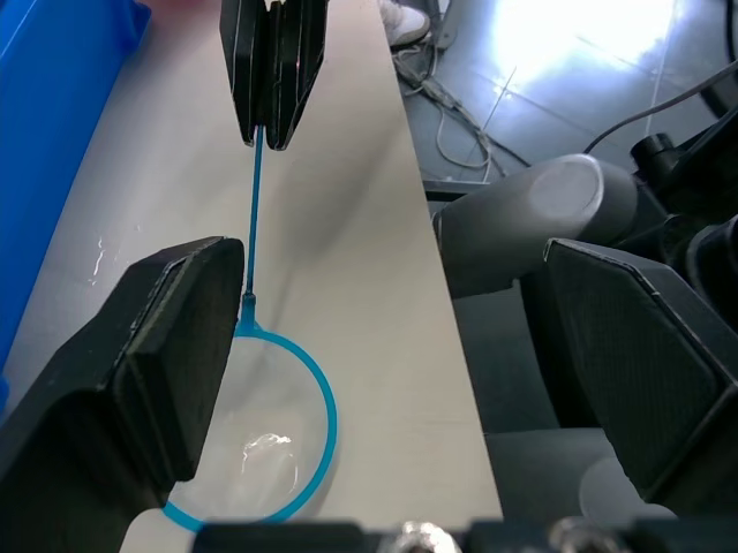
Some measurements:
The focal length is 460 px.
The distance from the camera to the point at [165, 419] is 2.5 in.
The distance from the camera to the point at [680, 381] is 2.4 in.
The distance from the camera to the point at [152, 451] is 2.4 in.
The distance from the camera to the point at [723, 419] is 2.2 in.
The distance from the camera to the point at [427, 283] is 9.0 in.
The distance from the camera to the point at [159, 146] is 9.8 in.
